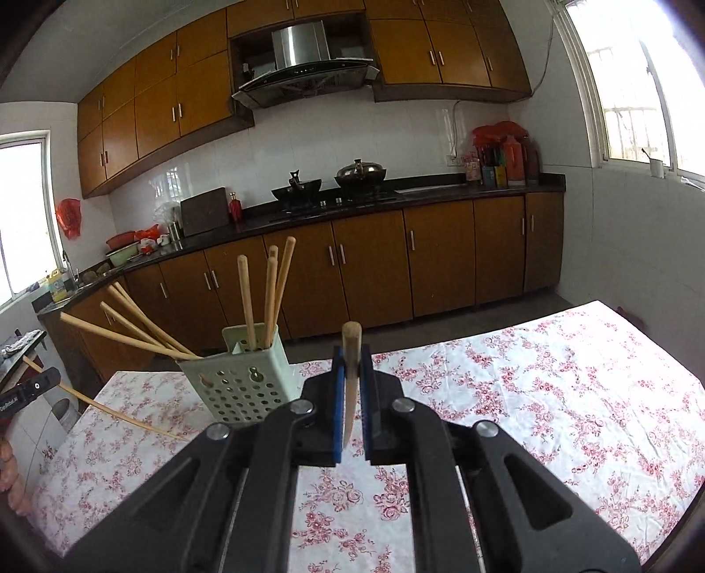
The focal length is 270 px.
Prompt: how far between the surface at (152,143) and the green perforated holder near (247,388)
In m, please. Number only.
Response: 1.90

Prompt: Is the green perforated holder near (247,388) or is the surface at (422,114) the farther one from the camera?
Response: surface at (422,114)

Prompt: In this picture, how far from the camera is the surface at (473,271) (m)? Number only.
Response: 1.48

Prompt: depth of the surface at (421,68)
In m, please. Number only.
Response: 1.19

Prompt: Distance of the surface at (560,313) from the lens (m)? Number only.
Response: 0.45

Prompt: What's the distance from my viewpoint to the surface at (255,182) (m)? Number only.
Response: 1.76

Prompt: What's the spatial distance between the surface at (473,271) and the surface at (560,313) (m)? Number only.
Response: 1.08

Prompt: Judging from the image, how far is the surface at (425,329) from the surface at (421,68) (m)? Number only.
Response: 1.60

